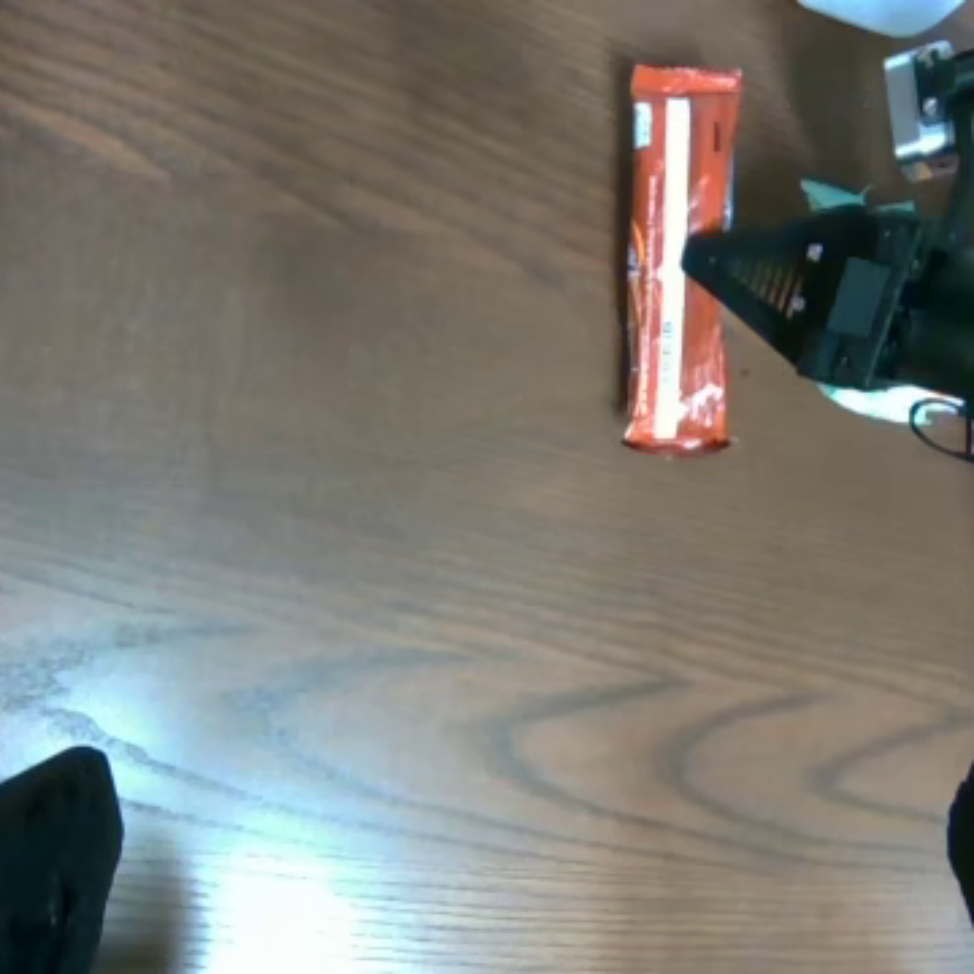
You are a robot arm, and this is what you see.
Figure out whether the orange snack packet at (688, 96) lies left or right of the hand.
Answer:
The orange snack packet at (688, 96)? right.
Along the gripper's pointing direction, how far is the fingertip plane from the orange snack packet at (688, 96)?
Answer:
371 mm from the fingertips.
